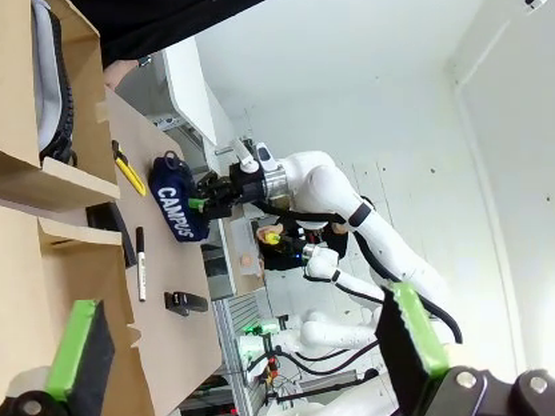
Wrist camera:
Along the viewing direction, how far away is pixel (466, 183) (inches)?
130.2

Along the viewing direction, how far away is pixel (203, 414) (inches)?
87.9

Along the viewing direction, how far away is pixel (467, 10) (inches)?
108.0

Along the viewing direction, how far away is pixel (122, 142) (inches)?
33.3

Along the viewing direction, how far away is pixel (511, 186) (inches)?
112.5

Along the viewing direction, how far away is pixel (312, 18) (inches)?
106.0

